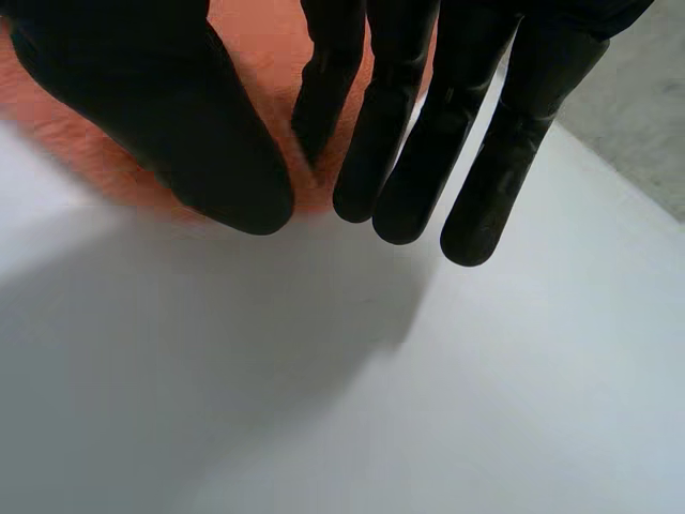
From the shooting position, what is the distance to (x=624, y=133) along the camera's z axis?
21.44 inches

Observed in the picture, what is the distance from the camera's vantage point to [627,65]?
1.689 ft

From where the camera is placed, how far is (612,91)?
533mm

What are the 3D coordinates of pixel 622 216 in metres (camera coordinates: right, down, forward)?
(0.330, -0.043, 0.487)

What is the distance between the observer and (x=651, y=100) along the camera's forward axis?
0.52 metres

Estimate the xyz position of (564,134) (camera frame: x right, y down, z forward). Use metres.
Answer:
(0.300, -0.158, 0.556)

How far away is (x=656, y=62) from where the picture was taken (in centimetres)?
50.1

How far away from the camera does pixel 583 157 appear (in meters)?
0.54

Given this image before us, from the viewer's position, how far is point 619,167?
1.846 ft

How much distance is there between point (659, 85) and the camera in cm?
50.8

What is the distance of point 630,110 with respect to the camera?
53.2 centimetres

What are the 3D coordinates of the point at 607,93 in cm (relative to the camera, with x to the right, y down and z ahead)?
(34.5, -20.5, 53.6)
